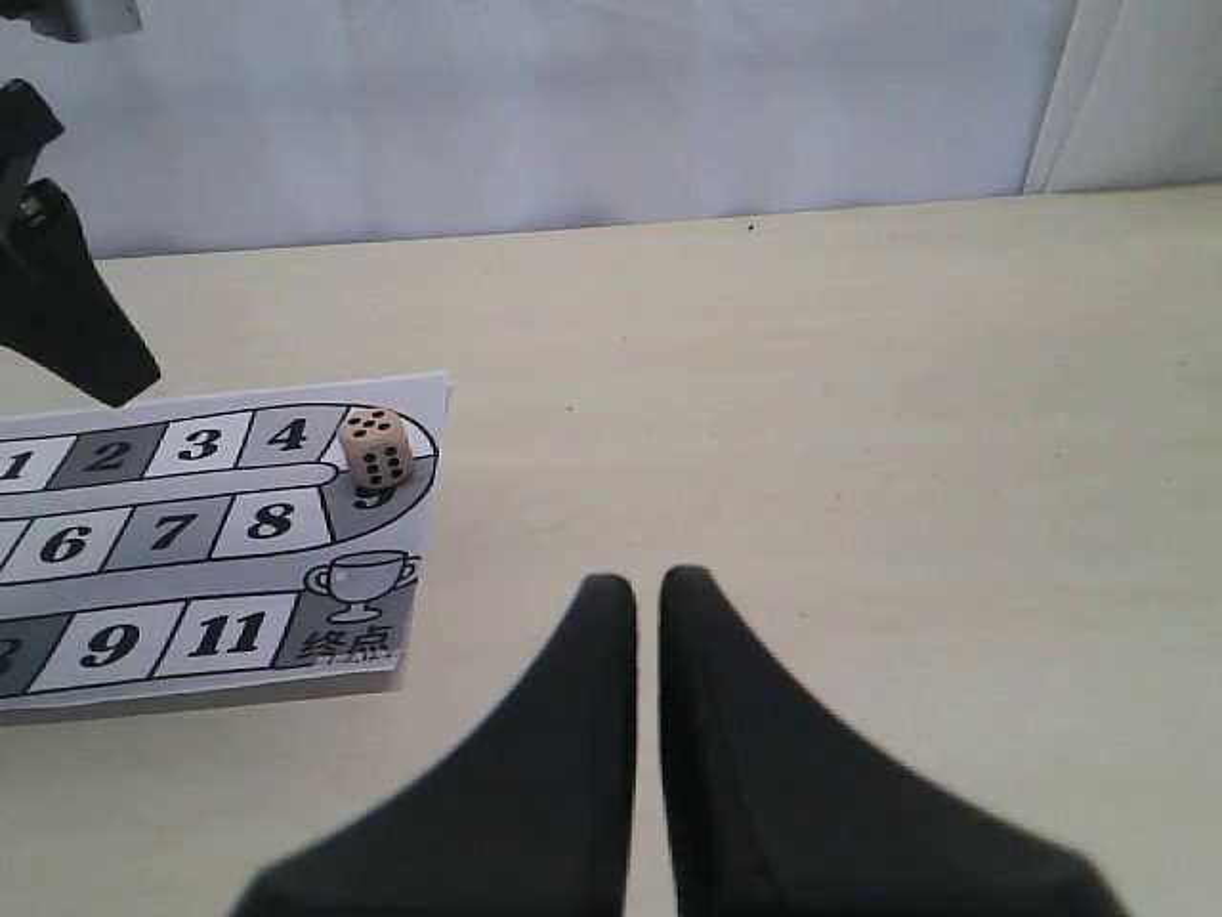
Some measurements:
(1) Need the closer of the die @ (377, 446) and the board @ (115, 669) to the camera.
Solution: The board is closest.
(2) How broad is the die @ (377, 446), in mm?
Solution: Roughly 30 millimeters.
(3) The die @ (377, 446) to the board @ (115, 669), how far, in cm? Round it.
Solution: That's roughly 14 centimeters.
